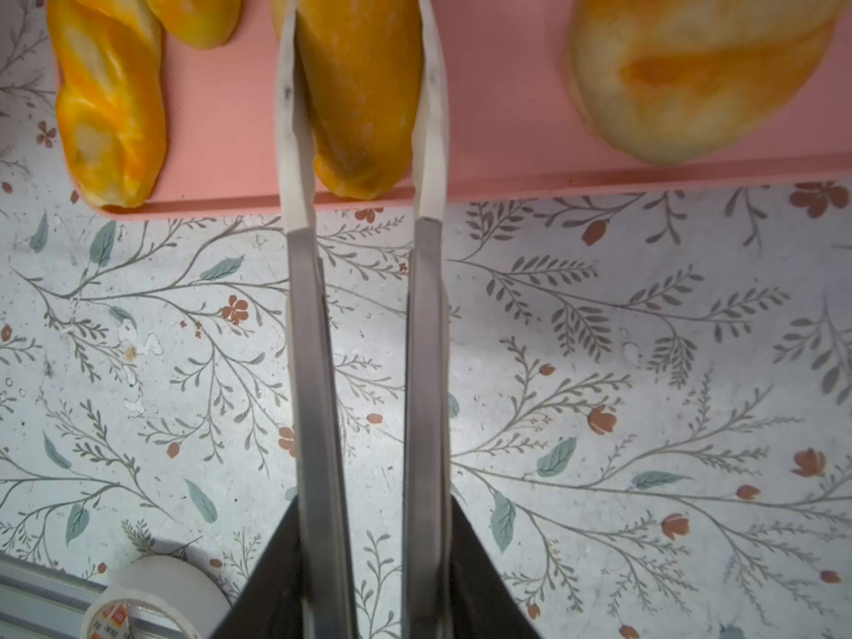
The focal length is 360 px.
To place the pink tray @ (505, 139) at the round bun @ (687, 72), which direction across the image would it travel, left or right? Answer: right
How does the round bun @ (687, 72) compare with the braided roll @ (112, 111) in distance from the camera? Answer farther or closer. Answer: closer
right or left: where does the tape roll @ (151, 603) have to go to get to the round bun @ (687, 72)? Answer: right
